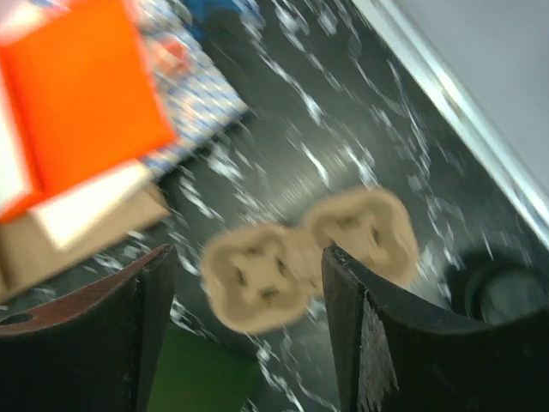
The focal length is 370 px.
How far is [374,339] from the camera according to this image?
8.3cm

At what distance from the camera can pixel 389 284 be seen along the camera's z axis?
0.10 m

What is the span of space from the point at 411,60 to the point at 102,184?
381 mm

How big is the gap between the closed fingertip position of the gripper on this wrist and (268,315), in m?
0.25

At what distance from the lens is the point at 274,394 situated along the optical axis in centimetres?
44.5

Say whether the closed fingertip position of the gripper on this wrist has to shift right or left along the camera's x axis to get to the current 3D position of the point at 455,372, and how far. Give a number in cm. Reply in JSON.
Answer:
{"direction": "right", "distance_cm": 3.6}

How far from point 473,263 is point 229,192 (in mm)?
292

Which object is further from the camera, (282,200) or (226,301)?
(282,200)

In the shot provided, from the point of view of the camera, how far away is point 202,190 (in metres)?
0.46

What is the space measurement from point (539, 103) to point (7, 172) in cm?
56.7

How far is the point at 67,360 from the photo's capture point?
0.07 meters

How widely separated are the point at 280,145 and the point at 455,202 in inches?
8.28

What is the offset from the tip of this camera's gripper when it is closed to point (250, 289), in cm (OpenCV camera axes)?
(-1.6, 7.5, 27.0)

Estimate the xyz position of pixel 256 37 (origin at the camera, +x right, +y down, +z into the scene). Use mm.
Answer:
(-22, -204, 451)

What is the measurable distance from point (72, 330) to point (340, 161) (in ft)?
1.29

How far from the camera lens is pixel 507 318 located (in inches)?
14.05

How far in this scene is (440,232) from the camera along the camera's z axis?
424mm

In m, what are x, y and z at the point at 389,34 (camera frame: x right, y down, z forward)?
(0.133, -0.198, 0.434)

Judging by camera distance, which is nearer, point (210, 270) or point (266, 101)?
point (210, 270)

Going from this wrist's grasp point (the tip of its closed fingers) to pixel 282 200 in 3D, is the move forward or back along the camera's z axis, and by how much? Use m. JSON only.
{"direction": "forward", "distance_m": 0.297}

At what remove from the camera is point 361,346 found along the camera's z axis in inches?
3.68

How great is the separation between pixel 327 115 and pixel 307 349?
0.28 meters

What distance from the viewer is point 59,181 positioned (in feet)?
1.37

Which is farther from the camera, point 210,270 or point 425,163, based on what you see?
point 425,163

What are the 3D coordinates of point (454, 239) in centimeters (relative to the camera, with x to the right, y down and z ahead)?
(20.3, 3.8, 42.2)
